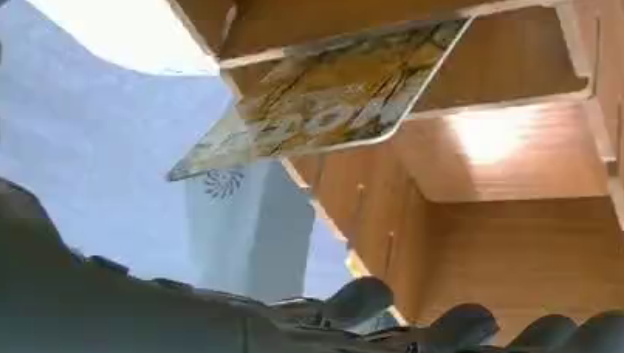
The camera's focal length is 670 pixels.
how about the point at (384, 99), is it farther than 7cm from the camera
yes
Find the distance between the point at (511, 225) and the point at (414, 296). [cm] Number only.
5
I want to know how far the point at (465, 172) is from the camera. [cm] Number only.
26
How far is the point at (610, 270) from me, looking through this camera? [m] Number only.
0.22
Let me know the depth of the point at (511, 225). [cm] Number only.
25
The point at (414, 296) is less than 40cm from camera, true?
yes
